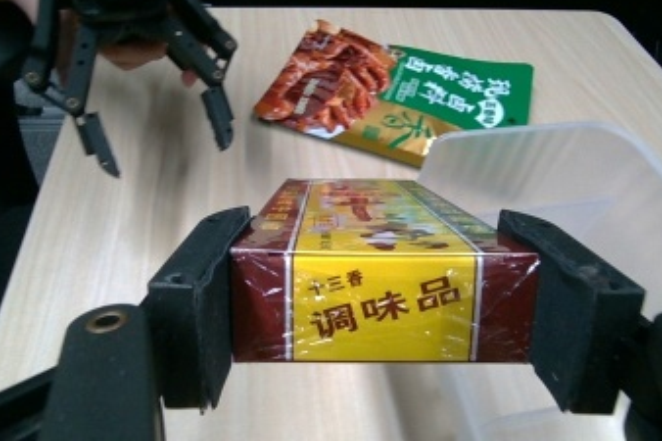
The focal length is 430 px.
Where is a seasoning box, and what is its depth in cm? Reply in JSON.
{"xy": [378, 279], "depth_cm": 7.5}
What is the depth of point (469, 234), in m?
0.090
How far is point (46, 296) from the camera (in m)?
0.263
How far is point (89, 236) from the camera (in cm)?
29.1
